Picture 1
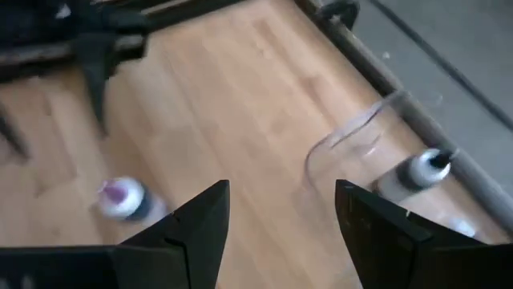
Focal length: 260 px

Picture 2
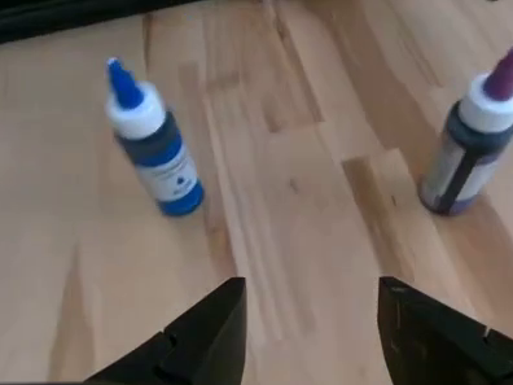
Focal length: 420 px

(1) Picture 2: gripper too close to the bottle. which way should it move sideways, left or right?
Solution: right
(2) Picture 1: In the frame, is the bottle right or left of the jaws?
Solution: right
